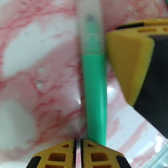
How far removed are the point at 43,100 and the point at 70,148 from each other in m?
0.04

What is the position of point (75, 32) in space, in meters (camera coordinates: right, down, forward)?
(-0.005, -0.033, 0.070)

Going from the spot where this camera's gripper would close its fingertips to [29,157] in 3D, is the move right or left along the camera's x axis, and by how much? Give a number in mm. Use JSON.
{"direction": "left", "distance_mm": 47}

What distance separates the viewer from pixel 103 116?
8.0 cm

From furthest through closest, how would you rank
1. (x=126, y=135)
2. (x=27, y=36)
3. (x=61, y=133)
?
(x=126, y=135)
(x=61, y=133)
(x=27, y=36)

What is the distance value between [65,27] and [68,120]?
6.5 centimetres

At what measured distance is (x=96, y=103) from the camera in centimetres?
7.6

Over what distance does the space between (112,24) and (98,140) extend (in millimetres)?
89

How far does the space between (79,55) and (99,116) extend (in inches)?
1.68

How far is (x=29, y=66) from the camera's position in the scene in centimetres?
6.6

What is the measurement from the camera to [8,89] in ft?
0.21

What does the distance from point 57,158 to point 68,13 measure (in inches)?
3.90

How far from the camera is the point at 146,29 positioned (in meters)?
0.05

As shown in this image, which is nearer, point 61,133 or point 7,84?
point 7,84

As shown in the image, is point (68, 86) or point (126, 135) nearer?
point (68, 86)

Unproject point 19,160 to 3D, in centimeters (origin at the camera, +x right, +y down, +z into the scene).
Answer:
(-6.0, 7.1, 7.7)

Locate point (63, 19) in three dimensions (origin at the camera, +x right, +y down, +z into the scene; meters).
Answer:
(-0.012, -0.041, 0.065)

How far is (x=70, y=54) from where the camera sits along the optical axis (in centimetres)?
7.3

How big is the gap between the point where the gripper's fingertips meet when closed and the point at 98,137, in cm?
1.7

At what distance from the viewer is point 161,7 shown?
0.09 meters

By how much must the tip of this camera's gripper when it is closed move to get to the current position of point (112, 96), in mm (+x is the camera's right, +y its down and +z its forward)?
(24, -39, 2)

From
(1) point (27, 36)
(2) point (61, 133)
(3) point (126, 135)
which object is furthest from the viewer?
(3) point (126, 135)

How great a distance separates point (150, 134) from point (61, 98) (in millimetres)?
144

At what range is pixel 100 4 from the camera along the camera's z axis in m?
0.07

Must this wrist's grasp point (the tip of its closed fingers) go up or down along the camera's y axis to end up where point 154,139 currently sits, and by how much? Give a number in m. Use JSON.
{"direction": "down", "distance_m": 0.041}

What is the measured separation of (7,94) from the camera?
0.06 metres

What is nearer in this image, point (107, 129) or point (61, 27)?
point (61, 27)
